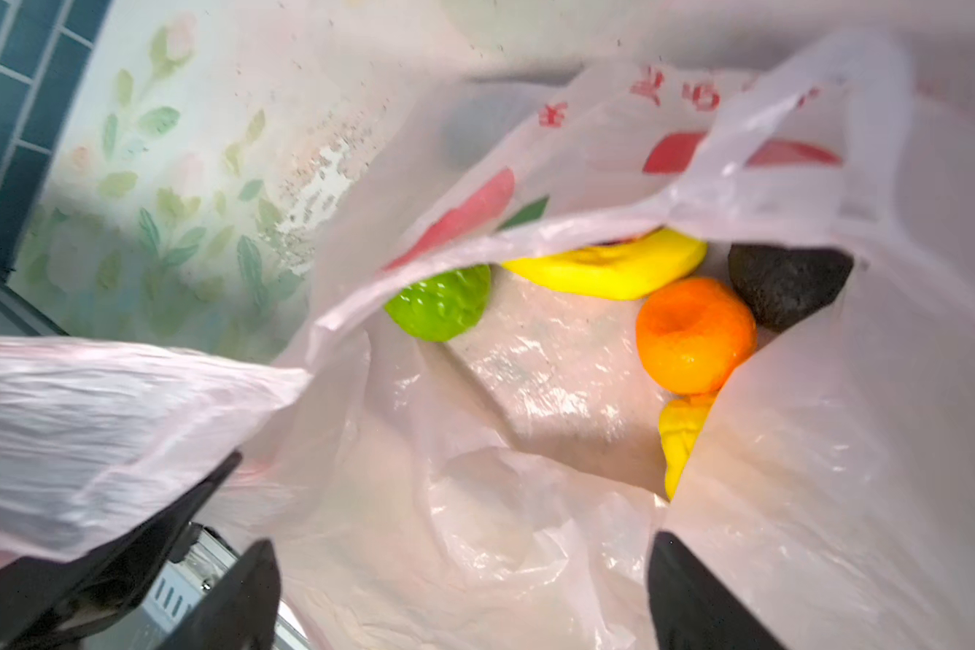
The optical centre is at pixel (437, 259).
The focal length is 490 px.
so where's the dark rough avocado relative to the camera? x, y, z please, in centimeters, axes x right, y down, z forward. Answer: (17.8, 0.4, 25.8)
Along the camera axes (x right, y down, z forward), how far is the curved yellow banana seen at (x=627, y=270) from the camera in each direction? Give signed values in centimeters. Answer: (10.7, -0.2, 29.5)
